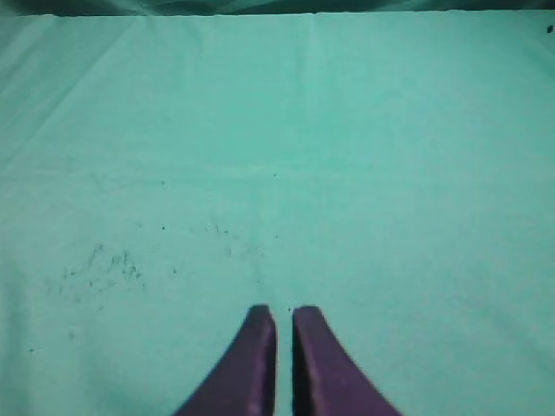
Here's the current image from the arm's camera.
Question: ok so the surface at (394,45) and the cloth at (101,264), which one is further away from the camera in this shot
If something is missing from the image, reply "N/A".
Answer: The surface at (394,45)

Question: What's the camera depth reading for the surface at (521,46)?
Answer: 54.2 centimetres

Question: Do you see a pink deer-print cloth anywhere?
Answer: No

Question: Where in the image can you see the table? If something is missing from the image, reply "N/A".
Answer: (367,164)

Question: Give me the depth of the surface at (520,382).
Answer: 25.5 centimetres

